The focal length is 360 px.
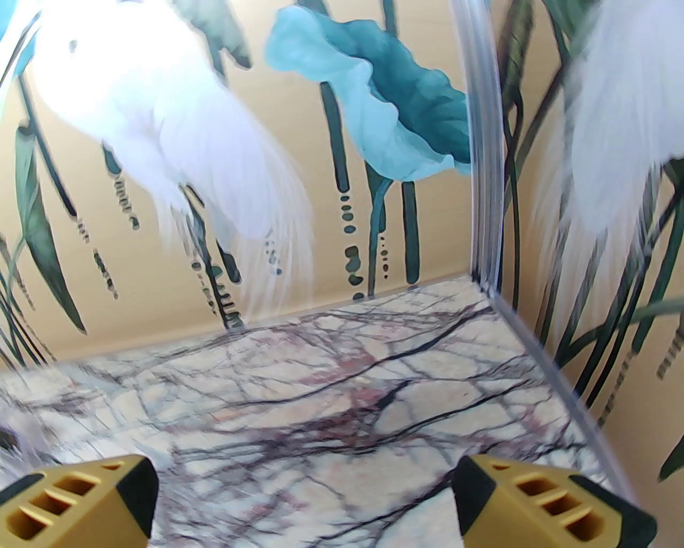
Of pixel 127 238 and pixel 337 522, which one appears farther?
pixel 127 238

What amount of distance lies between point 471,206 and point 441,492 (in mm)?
394

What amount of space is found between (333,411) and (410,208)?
0.943 ft

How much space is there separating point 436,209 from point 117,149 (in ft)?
1.454

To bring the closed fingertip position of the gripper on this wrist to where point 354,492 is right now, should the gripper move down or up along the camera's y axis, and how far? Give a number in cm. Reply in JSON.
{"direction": "down", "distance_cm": 14.4}

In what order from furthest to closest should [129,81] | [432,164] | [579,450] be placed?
[432,164]
[129,81]
[579,450]

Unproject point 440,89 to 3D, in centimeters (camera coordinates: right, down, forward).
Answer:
(17.1, -24.4, 39.5)

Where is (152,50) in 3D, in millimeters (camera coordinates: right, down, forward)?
(-189, -273, 334)

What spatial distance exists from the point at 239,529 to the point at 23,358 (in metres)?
0.602

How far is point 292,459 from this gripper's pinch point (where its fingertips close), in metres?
0.265

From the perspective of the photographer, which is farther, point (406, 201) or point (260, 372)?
point (406, 201)

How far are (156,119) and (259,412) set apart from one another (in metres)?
0.369

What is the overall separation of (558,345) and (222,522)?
1.434ft

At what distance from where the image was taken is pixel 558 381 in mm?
363

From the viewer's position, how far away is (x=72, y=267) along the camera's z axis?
463mm

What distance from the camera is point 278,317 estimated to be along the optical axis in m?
0.524

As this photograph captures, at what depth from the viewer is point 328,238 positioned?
0.491 m

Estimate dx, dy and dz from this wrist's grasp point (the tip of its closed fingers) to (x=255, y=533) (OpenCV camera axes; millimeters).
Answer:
(-50, 180, 165)

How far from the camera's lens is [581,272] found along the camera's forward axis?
306 mm

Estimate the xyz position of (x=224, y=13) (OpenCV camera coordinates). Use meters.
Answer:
(-0.099, -0.309, 0.324)

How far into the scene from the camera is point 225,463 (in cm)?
32.6

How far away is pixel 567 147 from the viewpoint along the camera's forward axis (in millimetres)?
281

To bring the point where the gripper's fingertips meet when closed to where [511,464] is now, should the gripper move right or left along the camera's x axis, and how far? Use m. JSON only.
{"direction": "right", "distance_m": 0.049}

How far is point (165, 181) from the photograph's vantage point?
1.391 ft

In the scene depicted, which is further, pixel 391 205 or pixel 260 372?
pixel 391 205

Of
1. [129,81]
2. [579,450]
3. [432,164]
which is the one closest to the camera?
[579,450]

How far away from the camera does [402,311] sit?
472 millimetres
